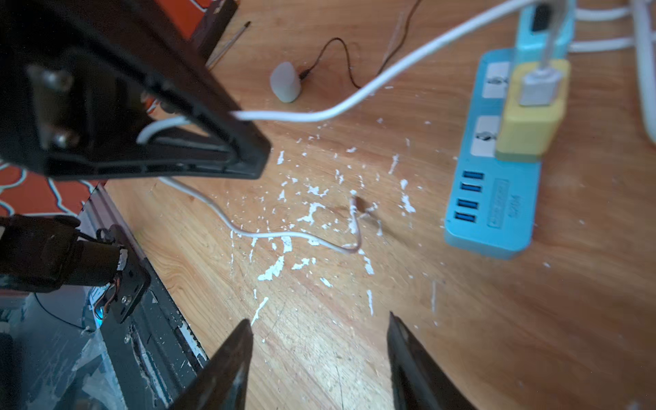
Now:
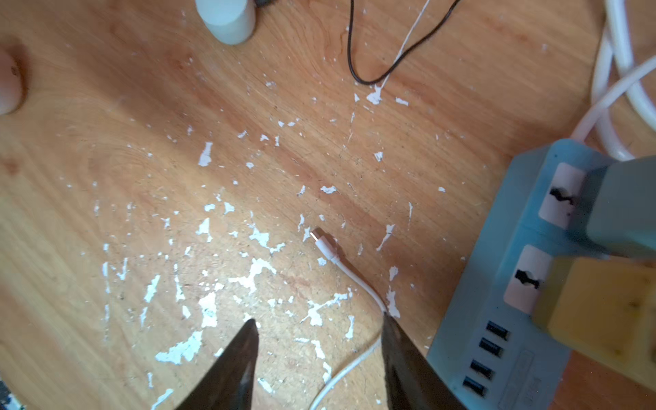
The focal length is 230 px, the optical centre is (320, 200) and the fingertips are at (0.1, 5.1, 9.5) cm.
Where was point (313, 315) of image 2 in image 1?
[352, 227]
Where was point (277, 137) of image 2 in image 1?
[318, 134]
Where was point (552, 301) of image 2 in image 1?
[499, 135]
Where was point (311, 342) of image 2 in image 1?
[353, 245]
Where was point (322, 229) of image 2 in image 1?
[351, 173]
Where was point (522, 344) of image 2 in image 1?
[496, 177]
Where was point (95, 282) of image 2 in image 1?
[226, 242]
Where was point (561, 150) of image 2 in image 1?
[487, 58]
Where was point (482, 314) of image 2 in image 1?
[458, 169]
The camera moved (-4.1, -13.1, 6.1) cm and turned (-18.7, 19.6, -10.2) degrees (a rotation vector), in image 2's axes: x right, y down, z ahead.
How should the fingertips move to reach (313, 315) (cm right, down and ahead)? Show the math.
Same point in image 1: (352, 227)
Lens distortion: small
Without the rotation = (352, 227) rotated by (18.7, -19.6, 10.2) degrees = (274, 149)
Disparity in y = 149 − 315 = -166 px
Pixels from centre = 149 − 200 = -51 px
Depth = (focal length × move down − pixels from centre × move ahead) ÷ disparity = (230 × (-13.1) − (-51) × 6.1) ÷ (-166) = (-3013 − (-311.1)) ÷ (-166) = -2701.9 ÷ (-166) = 16.3 cm
Right of the camera ≈ -0.5 cm
Down from the camera ≈ 7.7 cm
Offset = (right, down, depth) − fingertips = (-0.5, 7.7, 16.3) − (0.1, 5.1, 9.5) = (-0.6, 2.6, 6.8) cm
Between the fingers? no
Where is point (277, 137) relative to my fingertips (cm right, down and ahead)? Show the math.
Same point in image 1: (318, 134)
Lens distortion: small
Without the rotation = (318, 134) rotated by (18.7, -19.6, 10.2) degrees = (251, 26)
Disparity in y = 26 − 137 = -111 px
Pixels from centre = 26 − 200 = -174 px
Depth = (focal length × move down − pixels from centre × move ahead) ÷ disparity = (230 × (-13.1) − (-174) × 6.1) ÷ (-111) = (-3013 − (-1061.4)) ÷ (-111) = -1951.6 ÷ (-111) = 17.6 cm
Right of the camera ≈ -3.3 cm
Down from the camera ≈ -4.4 cm
Offset = (right, down, depth) − fingertips = (-3.3, -4.4, 17.6) − (0.1, 5.1, 9.5) = (-3.4, -9.5, 8.1) cm
Between the fingers? no
